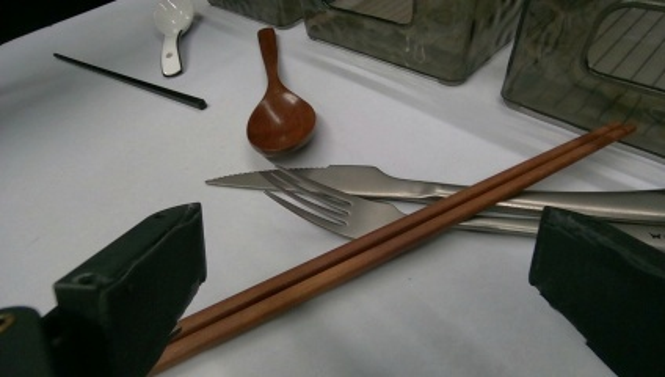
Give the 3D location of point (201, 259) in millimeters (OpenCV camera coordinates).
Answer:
(-31, 17, 82)

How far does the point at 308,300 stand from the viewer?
13.9 centimetres

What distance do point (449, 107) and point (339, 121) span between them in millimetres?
66

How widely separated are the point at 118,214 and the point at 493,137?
21.1 cm

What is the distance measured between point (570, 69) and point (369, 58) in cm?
13.2

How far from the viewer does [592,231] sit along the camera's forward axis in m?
0.070

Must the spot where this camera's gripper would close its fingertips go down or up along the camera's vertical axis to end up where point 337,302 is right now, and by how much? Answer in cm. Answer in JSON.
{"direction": "down", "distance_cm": 3.7}

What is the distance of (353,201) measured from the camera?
16.5 cm

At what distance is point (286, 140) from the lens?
0.191 meters

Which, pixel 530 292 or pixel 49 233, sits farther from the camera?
pixel 49 233

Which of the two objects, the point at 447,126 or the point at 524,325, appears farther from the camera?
the point at 447,126

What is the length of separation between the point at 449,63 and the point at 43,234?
257 millimetres

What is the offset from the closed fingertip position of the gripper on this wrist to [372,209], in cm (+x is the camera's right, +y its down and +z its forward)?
(1.0, 0.1, 4.8)

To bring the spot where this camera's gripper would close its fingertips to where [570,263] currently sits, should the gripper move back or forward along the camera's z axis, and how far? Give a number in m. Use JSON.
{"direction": "back", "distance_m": 0.038}

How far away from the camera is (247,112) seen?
0.766ft

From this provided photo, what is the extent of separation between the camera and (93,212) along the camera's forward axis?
0.638 feet

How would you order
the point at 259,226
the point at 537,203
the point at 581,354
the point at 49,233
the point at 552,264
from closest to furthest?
the point at 552,264 → the point at 581,354 → the point at 537,203 → the point at 259,226 → the point at 49,233

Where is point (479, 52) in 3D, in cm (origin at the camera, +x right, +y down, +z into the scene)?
(9.2, -8.5, 21.0)

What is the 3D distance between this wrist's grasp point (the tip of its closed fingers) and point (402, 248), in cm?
3.5

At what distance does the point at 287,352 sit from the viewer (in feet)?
0.417

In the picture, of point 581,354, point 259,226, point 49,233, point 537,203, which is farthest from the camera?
point 49,233

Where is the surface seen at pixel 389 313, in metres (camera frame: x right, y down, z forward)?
(0.022, 0.047, 0.131)

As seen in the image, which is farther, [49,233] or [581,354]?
[49,233]

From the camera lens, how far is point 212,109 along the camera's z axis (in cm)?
24.4

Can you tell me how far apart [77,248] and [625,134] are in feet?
0.901

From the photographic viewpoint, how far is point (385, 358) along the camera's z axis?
0.120m
